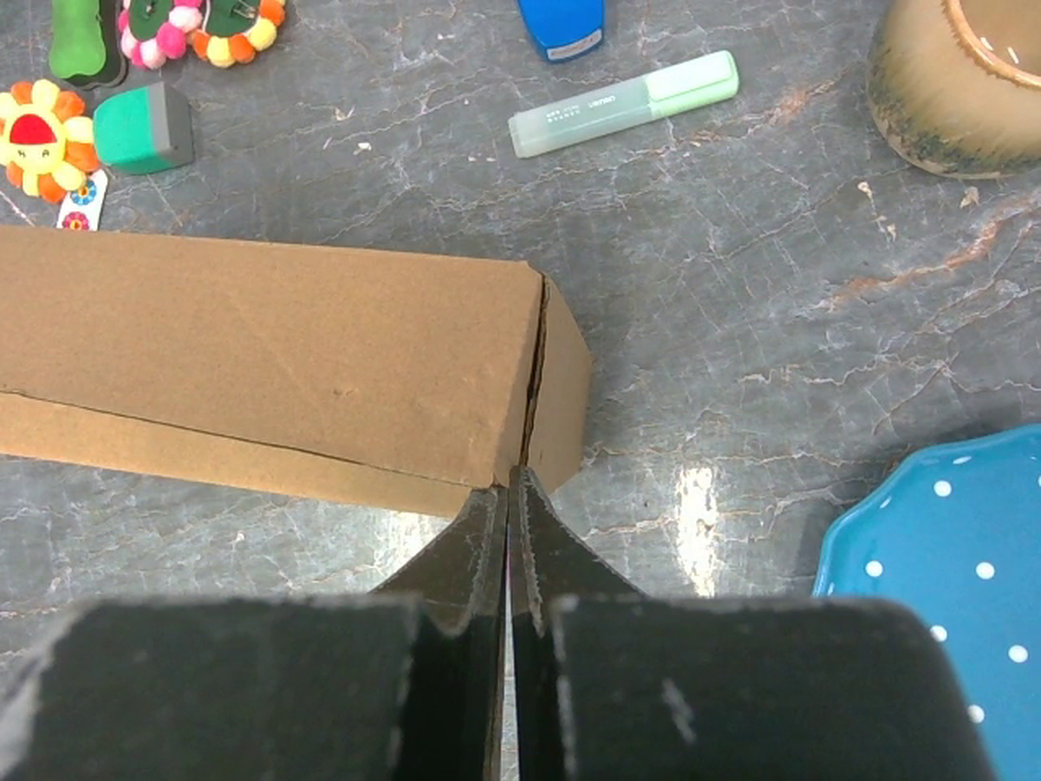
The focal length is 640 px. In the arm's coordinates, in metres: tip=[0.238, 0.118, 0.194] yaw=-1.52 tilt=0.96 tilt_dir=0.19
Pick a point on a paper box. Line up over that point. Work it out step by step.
Paper box: pixel (345, 375)
Going straight down, the gripper lands at: (580, 461)
Offset right in the picture: about -0.044 m
Offset up in the picture: about 0.026 m
Picture right, in the arm's axes = (cos(yaw), sin(yaw)) = (cos(-1.52), sin(-1.52)) = (0.051, -0.999)
Picture up, in the arm's axes = (-sin(yaw), cos(yaw)) = (0.999, 0.051)
Move = offset right * picture right + offset up * picture up = -0.044 * (0.051, -0.999) + 0.026 * (0.999, 0.051) = (0.024, 0.045) m
Target = tip + move = (0.238, 0.118) + (0.024, 0.045) = (0.262, 0.163) m
Distance to move = sqrt(0.024^2 + 0.045^2) = 0.051 m
Lined up already (within 0.02 m)? 0.051 >= 0.02, so no
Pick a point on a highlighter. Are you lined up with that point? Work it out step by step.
Highlighter: pixel (700, 82)
Going straight down, the gripper lands at: (580, 461)
Offset right in the picture: about 0.064 m
Offset up in the picture: about 0.187 m
Picture right, in the arm's axes = (cos(yaw), sin(yaw)) = (cos(-1.52), sin(-1.52)) = (0.051, -0.999)
Picture up, in the arm's axes = (-sin(yaw), cos(yaw)) = (0.999, 0.051)
Move = offset right * picture right + offset up * picture up = 0.064 * (0.051, -0.999) + 0.187 * (0.999, 0.051) = (0.190, -0.054) m
Target = tip + move = (0.238, 0.118) + (0.190, -0.054) = (0.428, 0.064) m
Distance to move = sqrt(0.190^2 + (-0.054)^2) = 0.198 m
Lined up (within 0.02 m)? 0.198 >= 0.02, so no
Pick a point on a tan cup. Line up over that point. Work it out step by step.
Tan cup: pixel (955, 64)
Going straight down, the gripper lands at: (580, 461)
Offset right in the picture: about 0.149 m
Offset up in the picture: about 0.147 m
Picture right, in the arm's axes = (cos(yaw), sin(yaw)) = (cos(-1.52), sin(-1.52)) = (0.051, -0.999)
Picture up, in the arm's axes = (-sin(yaw), cos(yaw)) = (0.999, 0.051)
Move = offset right * picture right + offset up * picture up = 0.149 * (0.051, -0.999) + 0.147 * (0.999, 0.051) = (0.154, -0.141) m
Target = tip + move = (0.238, 0.118) + (0.154, -0.141) = (0.392, -0.023) m
Distance to move = sqrt(0.154^2 + (-0.141)^2) = 0.209 m
Lined up already (within 0.02 m)? 0.209 >= 0.02, so no
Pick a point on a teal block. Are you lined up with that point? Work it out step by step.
Teal block: pixel (142, 126)
Going straight down, the gripper lands at: (580, 461)
Offset right in the picture: about -0.248 m
Offset up in the picture: about 0.193 m
Picture right, in the arm's axes = (cos(yaw), sin(yaw)) = (cos(-1.52), sin(-1.52)) = (0.051, -0.999)
Picture up, in the arm's axes = (-sin(yaw), cos(yaw)) = (0.999, 0.051)
Move = offset right * picture right + offset up * picture up = -0.248 * (0.051, -0.999) + 0.193 * (0.999, 0.051) = (0.180, 0.258) m
Target = tip + move = (0.238, 0.118) + (0.180, 0.258) = (0.418, 0.376) m
Distance to move = sqrt(0.180^2 + 0.258^2) = 0.315 m
Lined up (within 0.02 m)? 0.315 >= 0.02, so no
